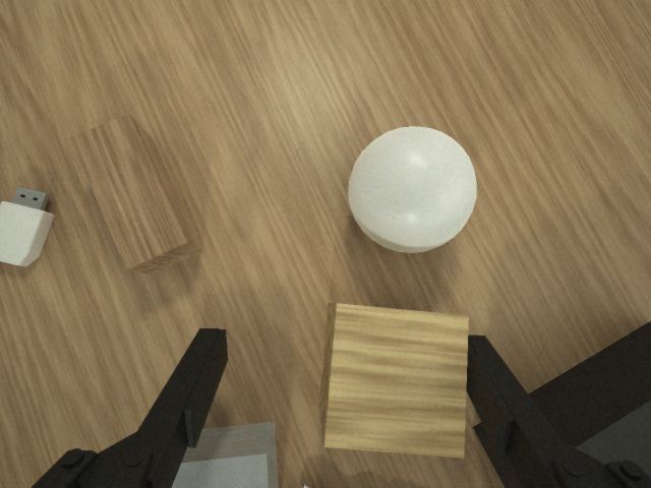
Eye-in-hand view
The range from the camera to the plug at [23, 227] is 179 millimeters.
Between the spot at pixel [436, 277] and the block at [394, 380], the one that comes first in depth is the block at [394, 380].
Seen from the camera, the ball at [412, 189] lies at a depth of 145 millimeters.
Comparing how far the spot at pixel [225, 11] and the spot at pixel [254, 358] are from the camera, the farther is the spot at pixel [225, 11].
